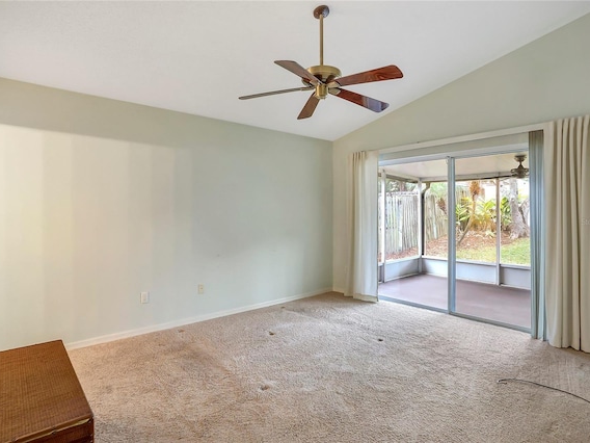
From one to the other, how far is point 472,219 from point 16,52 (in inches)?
202

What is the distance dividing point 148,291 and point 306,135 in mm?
3239

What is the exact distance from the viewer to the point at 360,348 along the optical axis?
10.7 feet

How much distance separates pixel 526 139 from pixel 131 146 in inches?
173

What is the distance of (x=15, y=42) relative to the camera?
8.03 ft

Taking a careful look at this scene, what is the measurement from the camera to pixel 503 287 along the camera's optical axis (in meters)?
4.44

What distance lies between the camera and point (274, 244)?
15.9 ft

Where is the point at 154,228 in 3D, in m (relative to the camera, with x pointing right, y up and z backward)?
(-1.63, -0.08, -3.69)

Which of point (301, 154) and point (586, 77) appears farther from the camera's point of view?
point (301, 154)

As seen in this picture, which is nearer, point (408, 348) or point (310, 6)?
point (310, 6)

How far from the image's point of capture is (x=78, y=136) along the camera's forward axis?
3.22 metres

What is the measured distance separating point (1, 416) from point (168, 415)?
124 centimetres

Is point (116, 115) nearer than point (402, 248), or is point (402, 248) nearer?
point (116, 115)

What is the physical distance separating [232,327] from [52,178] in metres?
2.44

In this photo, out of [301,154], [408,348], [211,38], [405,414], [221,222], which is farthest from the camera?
[301,154]

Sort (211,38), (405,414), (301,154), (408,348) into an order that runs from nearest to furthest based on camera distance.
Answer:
(405,414)
(211,38)
(408,348)
(301,154)

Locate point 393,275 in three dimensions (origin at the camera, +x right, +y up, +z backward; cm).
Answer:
(162, -89, -545)

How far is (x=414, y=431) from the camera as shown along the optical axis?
2.04 m

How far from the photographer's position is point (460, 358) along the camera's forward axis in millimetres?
3077

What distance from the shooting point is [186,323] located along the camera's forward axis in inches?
155

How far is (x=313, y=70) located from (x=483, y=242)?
138 inches

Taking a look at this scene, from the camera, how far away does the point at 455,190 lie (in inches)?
174

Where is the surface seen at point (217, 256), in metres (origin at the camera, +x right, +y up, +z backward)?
(-1.02, -0.46, -4.24)
